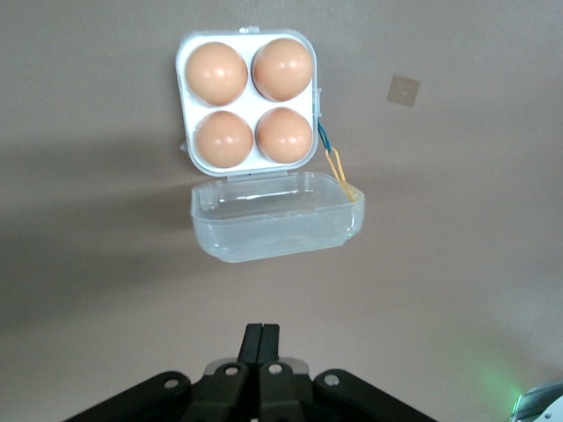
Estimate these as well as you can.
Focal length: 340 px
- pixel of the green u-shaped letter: Not found.
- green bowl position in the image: Not in frame.
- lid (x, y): x=277, y=216
